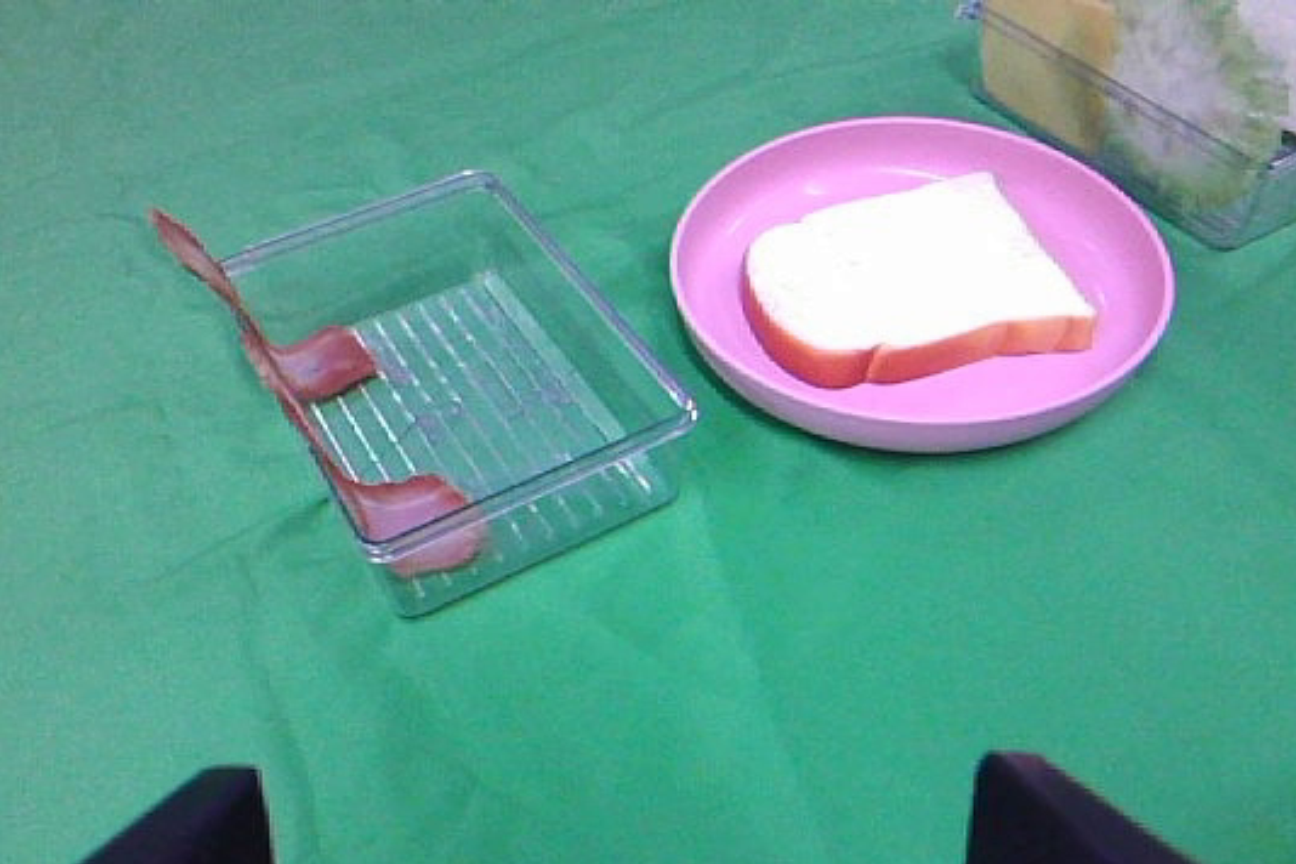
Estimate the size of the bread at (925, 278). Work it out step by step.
True size ≈ 13.1 cm
Opposite edges: (747, 310), (1048, 257)
Size in the image = √((1048 − 747)² + (310 − 257)²) = 306 px
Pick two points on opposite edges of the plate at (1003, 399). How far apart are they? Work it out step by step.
True size ≈ 20.8 cm
Opposite edges: (673, 283), (1173, 283)
Size in the image = 1173 − 673 = 500 px
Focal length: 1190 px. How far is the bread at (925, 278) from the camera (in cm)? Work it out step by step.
Distance from the camera = focal length × true size / size in the image = 1190 × 13.1 / 306 = 50.9 cm
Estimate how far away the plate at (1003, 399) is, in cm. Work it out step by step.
Distance from the camera = focal length × true size / size in the image = 1190 × 20.8 / 500 = 49.5 cm
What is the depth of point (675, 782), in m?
0.396
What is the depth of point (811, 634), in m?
0.432
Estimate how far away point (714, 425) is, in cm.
50.3
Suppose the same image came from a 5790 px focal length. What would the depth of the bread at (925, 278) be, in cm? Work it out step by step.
Distance from the camera = focal length × true size / size in the image = 5790 × 13.1 / 306 = 247.9 cm
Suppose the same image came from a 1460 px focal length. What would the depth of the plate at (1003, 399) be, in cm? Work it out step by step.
Distance from the camera = focal length × true size / size in the image = 1460 × 20.8 / 500 = 60.7 cm
